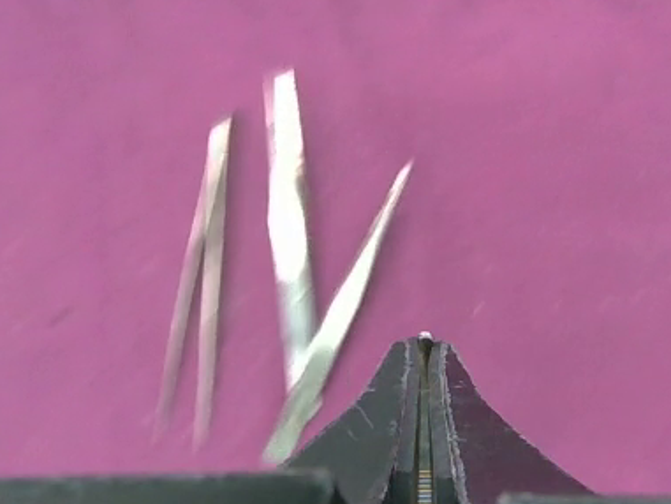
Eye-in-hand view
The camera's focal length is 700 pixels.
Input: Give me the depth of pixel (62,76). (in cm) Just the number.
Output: 27.4
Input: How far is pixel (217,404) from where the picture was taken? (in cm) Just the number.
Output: 28.3
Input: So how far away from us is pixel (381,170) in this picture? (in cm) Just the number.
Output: 25.2
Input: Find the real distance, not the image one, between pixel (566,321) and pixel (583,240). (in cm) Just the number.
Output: 3.1
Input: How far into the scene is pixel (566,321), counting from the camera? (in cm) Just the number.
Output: 24.7
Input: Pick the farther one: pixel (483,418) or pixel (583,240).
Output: pixel (583,240)
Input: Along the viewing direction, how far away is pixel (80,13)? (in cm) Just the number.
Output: 26.8
